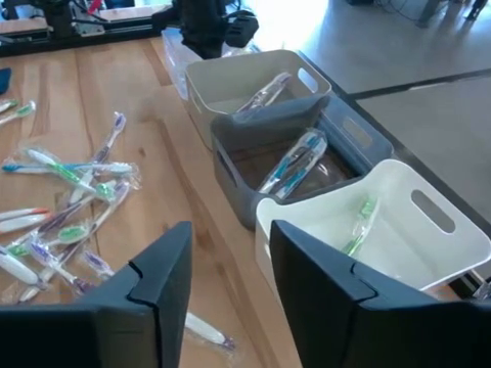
Seen from the wrist camera, the white bin near [439, 230] is offset from the fingertips by 23.8cm right.
Measured along the approach axis, the fingertips are short of the dark grey bin near [233, 179] by 26.1cm.
